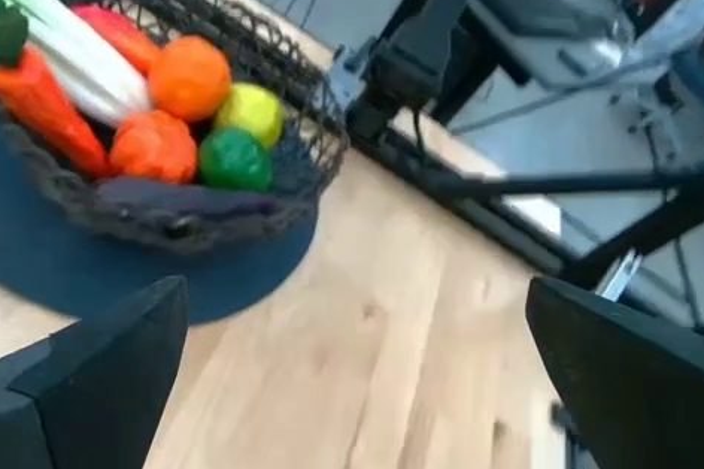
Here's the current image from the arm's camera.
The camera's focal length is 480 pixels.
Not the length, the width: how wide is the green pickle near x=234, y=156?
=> 66 millimeters
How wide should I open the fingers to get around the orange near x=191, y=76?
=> 69 millimeters
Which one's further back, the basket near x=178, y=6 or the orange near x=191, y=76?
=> the basket
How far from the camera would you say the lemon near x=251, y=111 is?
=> 472 millimeters
